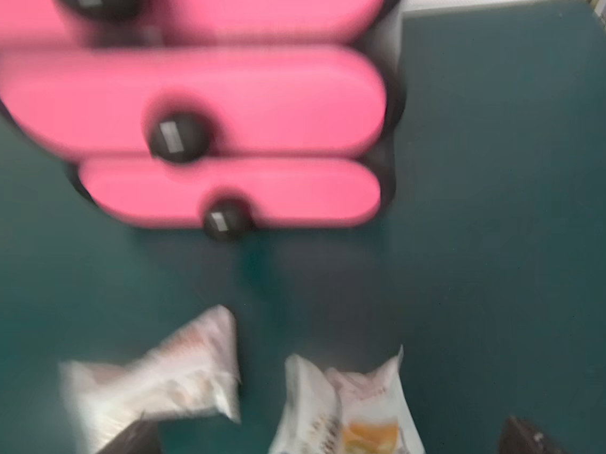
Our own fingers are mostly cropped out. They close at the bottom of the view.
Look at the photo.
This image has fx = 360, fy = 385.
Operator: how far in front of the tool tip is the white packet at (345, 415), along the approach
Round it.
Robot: 0.06 meters
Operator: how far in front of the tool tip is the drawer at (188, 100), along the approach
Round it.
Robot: 0.11 meters
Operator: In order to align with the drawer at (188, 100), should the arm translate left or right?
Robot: left
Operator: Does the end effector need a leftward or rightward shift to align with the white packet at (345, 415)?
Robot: right
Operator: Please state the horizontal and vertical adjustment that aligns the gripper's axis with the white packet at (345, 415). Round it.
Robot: right by 0.01 meters; down by 0.06 meters
